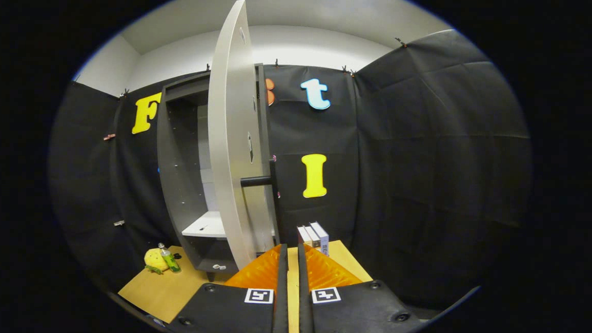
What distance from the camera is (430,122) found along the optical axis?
22.67 inches

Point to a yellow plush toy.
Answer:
(155, 259)

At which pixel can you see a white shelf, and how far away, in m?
[207,225], 0.565 m

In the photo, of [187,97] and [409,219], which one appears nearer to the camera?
[187,97]

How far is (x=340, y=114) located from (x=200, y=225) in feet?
3.59

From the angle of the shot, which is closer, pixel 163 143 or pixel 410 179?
pixel 163 143

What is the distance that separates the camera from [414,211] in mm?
704

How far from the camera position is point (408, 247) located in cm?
70.1

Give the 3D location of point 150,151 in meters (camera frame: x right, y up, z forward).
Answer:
(-0.866, 0.119, 0.725)

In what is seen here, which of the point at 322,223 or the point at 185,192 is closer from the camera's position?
the point at 185,192

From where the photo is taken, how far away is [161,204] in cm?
74.7

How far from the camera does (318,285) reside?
70mm

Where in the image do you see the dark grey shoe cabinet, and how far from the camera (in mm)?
[178,178], 533 mm

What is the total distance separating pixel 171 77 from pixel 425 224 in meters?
1.88

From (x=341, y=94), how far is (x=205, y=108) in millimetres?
886

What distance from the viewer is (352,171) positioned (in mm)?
1119

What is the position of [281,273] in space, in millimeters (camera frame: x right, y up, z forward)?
(-9, -77, 85)

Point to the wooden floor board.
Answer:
(165, 290)

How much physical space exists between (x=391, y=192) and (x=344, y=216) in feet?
1.35

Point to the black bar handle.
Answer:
[258, 181]

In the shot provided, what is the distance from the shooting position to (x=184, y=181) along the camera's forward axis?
1.881 feet

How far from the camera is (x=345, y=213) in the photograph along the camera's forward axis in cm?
113.6
